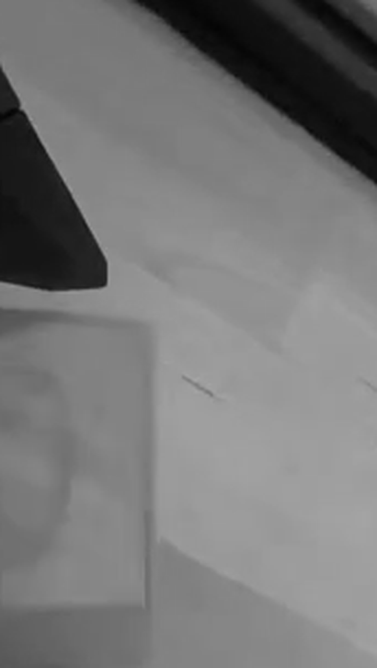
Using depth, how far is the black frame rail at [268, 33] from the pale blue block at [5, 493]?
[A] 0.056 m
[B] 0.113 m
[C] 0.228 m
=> [B] 0.113 m
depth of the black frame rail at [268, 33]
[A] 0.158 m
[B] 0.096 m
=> [A] 0.158 m
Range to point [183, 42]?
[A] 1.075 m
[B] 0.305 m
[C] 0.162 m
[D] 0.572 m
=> [C] 0.162 m
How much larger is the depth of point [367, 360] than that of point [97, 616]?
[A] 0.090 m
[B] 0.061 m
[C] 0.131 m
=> [B] 0.061 m
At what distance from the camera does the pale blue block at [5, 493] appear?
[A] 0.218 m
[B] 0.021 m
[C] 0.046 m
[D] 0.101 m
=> [D] 0.101 m
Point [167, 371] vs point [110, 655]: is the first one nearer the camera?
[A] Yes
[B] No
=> [B] No
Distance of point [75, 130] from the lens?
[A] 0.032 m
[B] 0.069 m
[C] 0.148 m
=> [C] 0.148 m
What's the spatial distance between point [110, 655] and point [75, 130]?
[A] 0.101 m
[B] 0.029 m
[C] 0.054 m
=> [A] 0.101 m
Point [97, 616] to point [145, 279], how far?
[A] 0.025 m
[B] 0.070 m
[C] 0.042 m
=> [B] 0.070 m
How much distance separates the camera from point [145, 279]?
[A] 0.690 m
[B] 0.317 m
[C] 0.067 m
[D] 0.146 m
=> [D] 0.146 m
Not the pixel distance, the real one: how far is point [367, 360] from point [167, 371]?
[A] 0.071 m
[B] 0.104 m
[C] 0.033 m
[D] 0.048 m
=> [D] 0.048 m
